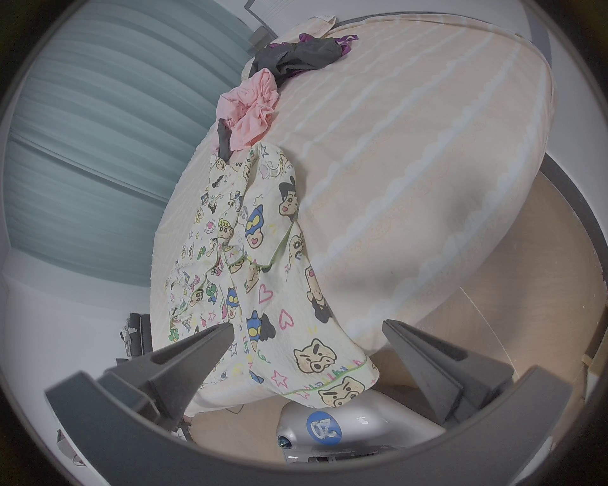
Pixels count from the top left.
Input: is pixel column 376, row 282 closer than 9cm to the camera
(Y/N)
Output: N
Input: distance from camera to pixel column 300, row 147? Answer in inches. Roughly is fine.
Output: 10in
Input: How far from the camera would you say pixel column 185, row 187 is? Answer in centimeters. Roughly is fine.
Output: 78cm
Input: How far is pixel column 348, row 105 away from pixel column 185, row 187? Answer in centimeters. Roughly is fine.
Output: 94cm
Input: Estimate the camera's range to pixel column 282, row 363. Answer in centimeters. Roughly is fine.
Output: 16cm
